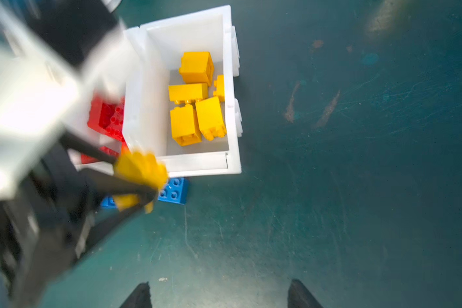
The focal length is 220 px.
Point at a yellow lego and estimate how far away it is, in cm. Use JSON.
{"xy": [196, 64], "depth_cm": 30.6}
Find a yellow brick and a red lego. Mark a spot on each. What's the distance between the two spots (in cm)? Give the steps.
Yellow brick: at (185, 131), depth ≈ 29.0 cm
Red lego: at (105, 123), depth ≈ 33.8 cm
Gap in the image plane ≈ 13.1 cm
Depth gap = 33.8 − 29.0 = 4.8 cm
Straight-line distance = √(gap in the image plane² + depth gap²) = √(13.1² + 4.8²) = 14.0 cm
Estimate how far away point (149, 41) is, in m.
0.29
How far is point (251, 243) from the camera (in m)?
0.27
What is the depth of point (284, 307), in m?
0.24
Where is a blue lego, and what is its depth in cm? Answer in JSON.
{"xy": [174, 192], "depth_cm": 28.4}
